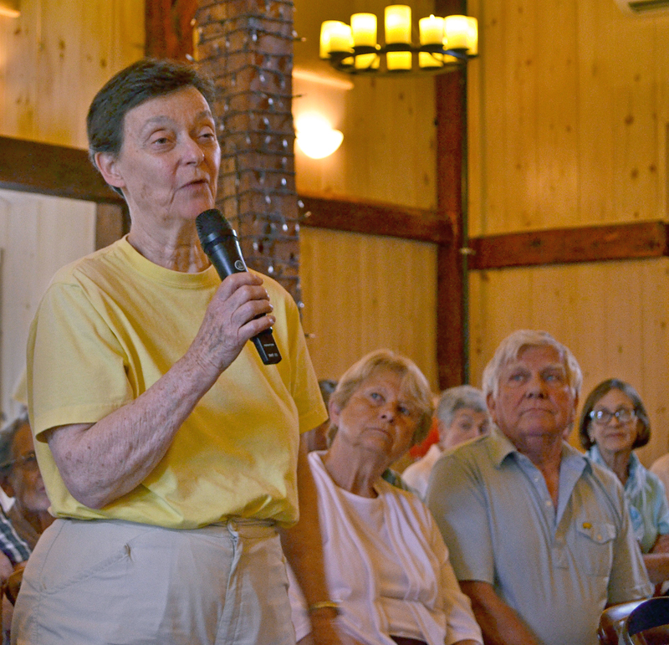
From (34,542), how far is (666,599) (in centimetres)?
172

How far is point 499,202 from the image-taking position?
23.9 ft

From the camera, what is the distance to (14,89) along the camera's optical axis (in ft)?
15.6

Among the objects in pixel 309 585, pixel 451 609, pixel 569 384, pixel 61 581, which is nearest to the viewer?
pixel 61 581

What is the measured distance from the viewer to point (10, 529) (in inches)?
99.8

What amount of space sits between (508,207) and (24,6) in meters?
3.90

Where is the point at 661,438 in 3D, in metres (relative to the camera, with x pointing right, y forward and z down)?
(2.25, 6.40, 0.80)

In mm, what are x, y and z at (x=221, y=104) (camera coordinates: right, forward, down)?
(-368, 3021, -707)

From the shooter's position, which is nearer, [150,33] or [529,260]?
[150,33]

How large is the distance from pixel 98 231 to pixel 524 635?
355cm

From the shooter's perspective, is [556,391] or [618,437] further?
[618,437]

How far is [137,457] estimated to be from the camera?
1.14 m

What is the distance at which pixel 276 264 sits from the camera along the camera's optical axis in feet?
9.71

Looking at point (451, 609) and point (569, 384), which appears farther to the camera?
point (569, 384)

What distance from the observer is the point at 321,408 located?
1.60 meters

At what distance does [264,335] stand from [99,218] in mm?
4159

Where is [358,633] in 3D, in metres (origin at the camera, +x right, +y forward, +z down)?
(0.05, 2.07, 0.69)

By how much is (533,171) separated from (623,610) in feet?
18.4

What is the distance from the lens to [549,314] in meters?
6.98

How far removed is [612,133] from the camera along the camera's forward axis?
6781mm

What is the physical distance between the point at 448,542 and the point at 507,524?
16 cm

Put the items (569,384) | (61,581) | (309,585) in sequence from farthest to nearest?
1. (569,384)
2. (309,585)
3. (61,581)

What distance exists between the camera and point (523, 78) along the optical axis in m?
7.20
